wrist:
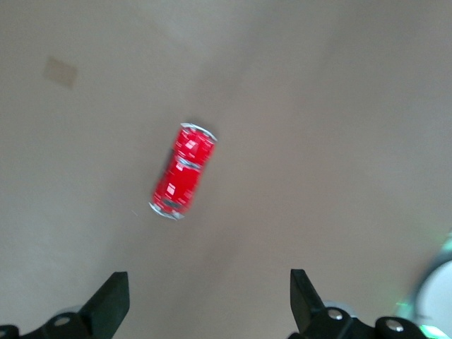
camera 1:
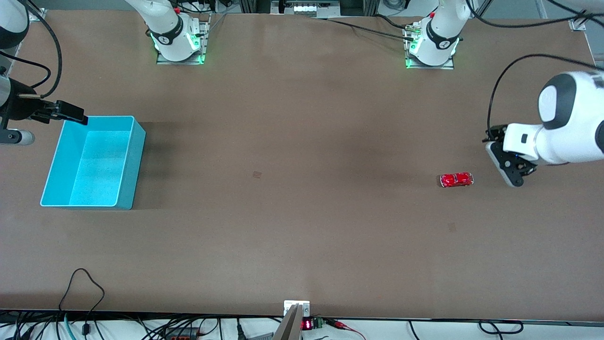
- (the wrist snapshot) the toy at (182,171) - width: 4.3 cm
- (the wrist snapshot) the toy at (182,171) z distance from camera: 32.2 cm
